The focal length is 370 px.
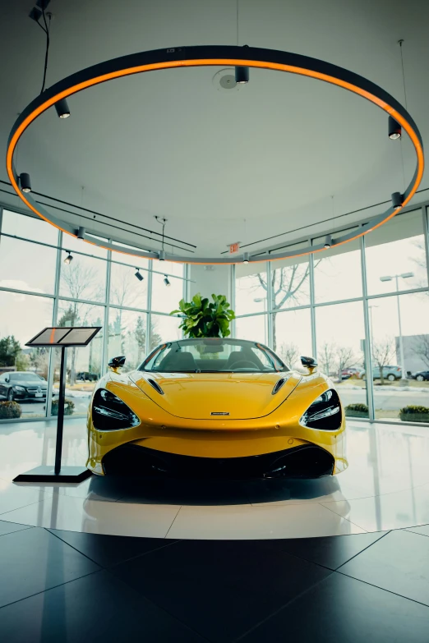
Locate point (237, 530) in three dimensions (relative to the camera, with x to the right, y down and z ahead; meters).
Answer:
(0.11, 0.98, 1.74)

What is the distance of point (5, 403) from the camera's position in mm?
7012

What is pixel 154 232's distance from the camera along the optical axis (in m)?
8.71

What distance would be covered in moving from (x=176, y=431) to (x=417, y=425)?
637 centimetres

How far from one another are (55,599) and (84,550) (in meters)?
0.35

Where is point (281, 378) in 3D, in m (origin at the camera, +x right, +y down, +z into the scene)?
(0.45, 0.39, 2.52)

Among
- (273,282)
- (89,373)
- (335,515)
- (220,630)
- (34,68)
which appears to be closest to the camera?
(220,630)

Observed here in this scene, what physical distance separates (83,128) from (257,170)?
262 cm

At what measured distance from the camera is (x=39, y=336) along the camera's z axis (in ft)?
9.87

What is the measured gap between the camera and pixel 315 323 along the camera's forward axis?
891 centimetres

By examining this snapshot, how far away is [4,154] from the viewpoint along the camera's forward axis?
18.0ft

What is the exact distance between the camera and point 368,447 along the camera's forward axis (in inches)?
167

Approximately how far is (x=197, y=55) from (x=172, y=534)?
2.88m

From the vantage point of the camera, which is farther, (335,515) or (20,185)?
(20,185)

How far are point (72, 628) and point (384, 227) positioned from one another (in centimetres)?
852

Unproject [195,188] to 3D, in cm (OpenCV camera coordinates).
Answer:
(-34, -232, 648)

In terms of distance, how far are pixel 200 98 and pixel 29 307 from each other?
5408 millimetres

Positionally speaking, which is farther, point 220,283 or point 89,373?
point 220,283

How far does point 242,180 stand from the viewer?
621 centimetres

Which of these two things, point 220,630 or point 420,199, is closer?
point 220,630

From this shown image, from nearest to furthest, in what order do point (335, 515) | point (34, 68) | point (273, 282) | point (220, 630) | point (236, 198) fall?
point (220, 630) → point (335, 515) → point (34, 68) → point (236, 198) → point (273, 282)

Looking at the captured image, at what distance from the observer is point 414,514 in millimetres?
1986

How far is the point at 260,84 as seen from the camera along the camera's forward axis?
163 inches
